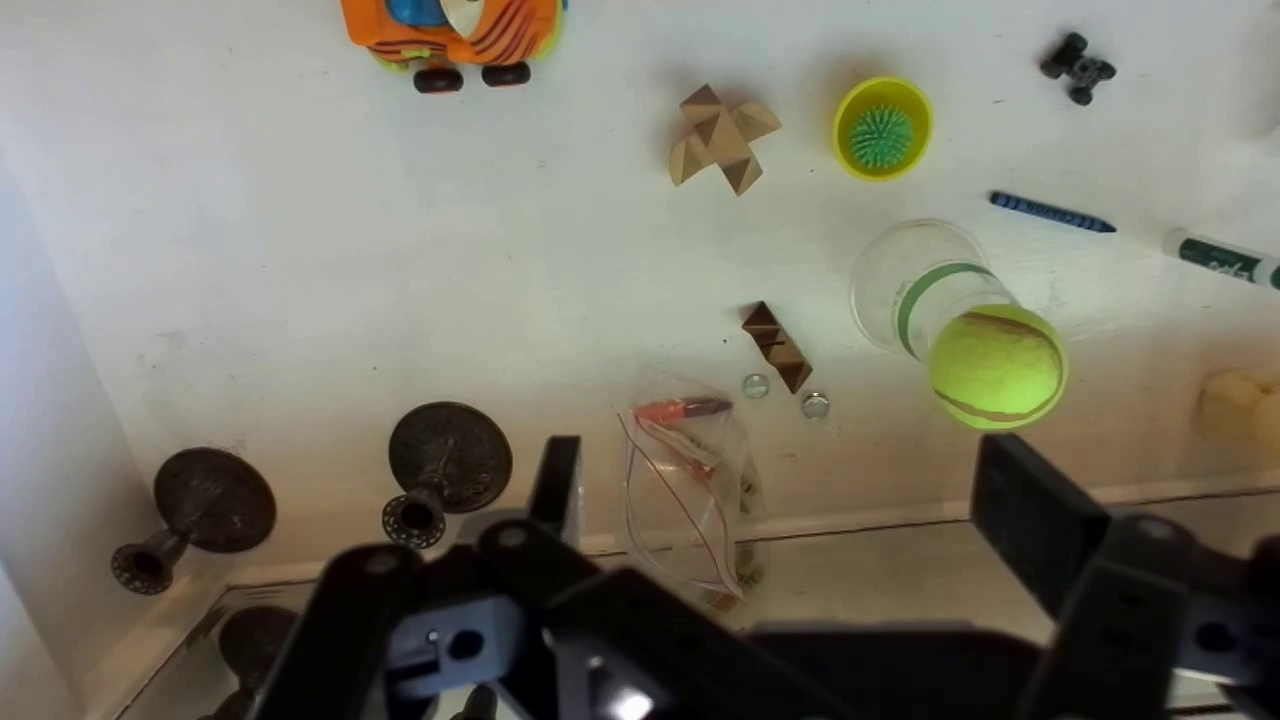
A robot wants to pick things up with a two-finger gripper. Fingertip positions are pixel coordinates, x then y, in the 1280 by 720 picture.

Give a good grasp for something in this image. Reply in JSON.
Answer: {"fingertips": [[614, 498], [744, 521]]}

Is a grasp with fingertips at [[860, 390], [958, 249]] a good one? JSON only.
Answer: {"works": false, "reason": "misses"}

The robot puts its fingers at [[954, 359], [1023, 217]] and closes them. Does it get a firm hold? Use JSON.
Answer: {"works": false, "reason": "finger_hits_object"}

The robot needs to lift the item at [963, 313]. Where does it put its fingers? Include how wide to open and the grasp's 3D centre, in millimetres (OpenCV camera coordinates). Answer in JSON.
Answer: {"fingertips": [[945, 422], [1021, 293]], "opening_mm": 76, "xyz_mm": [172, -3, 376]}

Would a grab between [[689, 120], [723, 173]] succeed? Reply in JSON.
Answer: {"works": false, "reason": "too_narrow"}

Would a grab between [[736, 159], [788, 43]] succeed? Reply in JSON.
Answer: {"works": false, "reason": "finger_hits_object"}

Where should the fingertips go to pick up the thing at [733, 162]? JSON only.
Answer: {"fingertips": [[666, 194], [775, 93]]}

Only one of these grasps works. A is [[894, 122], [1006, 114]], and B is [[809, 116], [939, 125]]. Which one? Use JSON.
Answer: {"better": "B", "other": "finger_hits_object"}

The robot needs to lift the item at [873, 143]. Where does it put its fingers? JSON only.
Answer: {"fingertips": [[851, 192], [896, 60]]}

